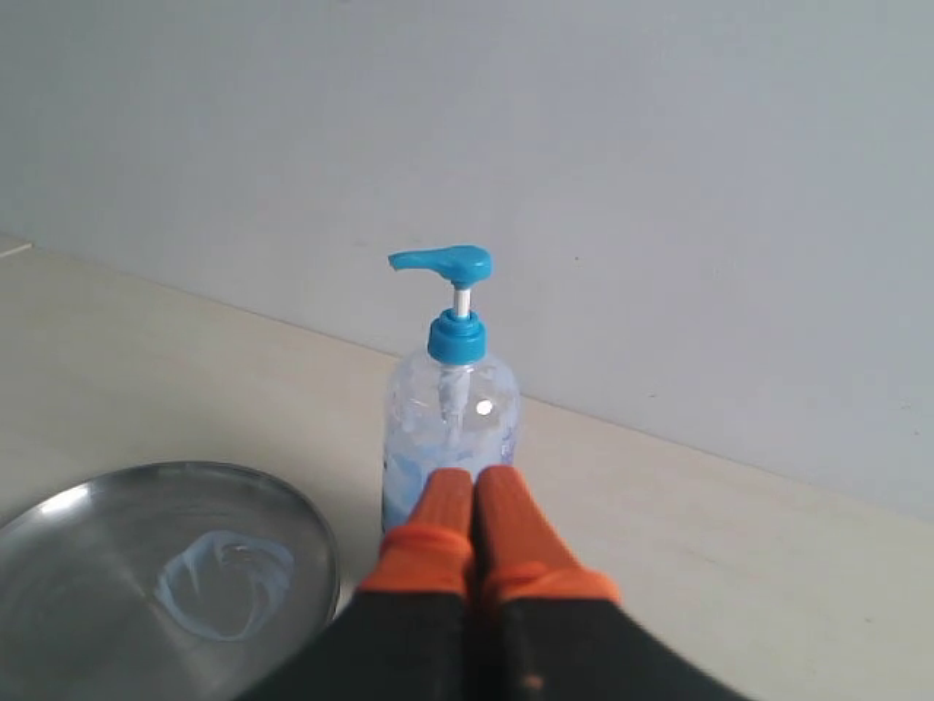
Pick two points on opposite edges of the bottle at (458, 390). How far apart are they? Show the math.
True size ≈ 8.2 cm
Edge pixels: (389, 388), (518, 393)
Size in the image = √((518 − 389)² + (393 − 388)²) = 129 px
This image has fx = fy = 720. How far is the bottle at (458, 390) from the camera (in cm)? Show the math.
Depth = focal length × true size / size in the image = 720 × 8.2 / 129 = 45.8 cm
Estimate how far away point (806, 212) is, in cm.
56.8
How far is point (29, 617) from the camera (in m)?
0.493
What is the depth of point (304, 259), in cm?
83.1
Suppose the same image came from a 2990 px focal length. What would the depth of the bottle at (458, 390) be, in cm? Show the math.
Depth = focal length × true size / size in the image = 2990 × 8.2 / 129 = 190.1 cm
